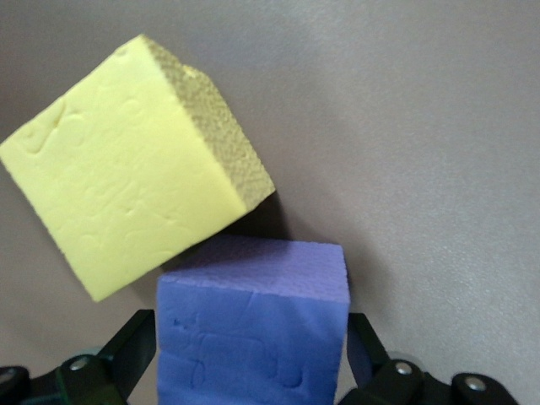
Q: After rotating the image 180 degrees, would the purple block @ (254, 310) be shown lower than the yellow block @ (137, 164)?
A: no
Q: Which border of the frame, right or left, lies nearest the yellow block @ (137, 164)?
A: left
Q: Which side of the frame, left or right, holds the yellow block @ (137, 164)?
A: left
